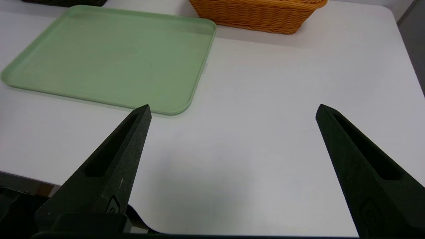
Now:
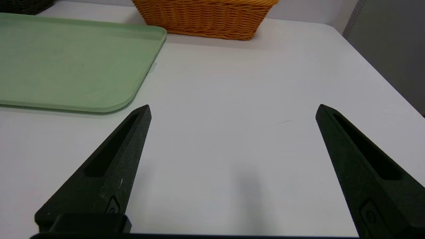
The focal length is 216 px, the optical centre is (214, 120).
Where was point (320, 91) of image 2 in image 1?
[348, 101]
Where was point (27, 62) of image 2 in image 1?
[112, 61]
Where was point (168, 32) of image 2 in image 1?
[217, 24]
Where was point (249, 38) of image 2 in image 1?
[294, 32]
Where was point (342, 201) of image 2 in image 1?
[334, 202]
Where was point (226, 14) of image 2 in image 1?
[273, 13]
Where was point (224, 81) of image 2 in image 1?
[263, 85]
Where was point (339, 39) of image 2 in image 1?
[390, 29]
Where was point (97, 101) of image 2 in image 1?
[165, 102]
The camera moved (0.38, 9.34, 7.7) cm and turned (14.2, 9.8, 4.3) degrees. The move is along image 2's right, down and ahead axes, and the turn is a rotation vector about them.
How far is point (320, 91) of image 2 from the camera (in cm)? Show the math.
In image 1: (348, 101)
Lens distortion: small
Without the rotation = (348, 101) rotated by (-14.2, -9.8, -4.3) degrees = (302, 146)
Disparity in y = 146 - 91 = 55 px
Pixels from centre = 146 - 120 = 26 px
Depth = (focal length * move down - pixels from centre * move ahead) / disparity = (216 * 9.34 - 26 * 7.7) / 55 = (2017.44 - 200.2) / 55 = 1817.24 / 55 = 33.0 cm
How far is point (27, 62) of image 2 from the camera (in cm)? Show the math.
In image 1: (112, 61)
Lens distortion: small
Without the rotation = (112, 61) rotated by (-14.2, -9.8, -4.3) degrees = (64, 123)
Disparity in y = 123 - 62 = 61 px
Pixels from centre = 123 - 120 = 3 px
Depth = (focal length * move down - pixels from centre * move ahead) / disparity = (216 * 9.34 - 3 * 7.7) / 61 = (2017.44 - 23.1) / 61 = 1994.34 / 61 = 32.7 cm
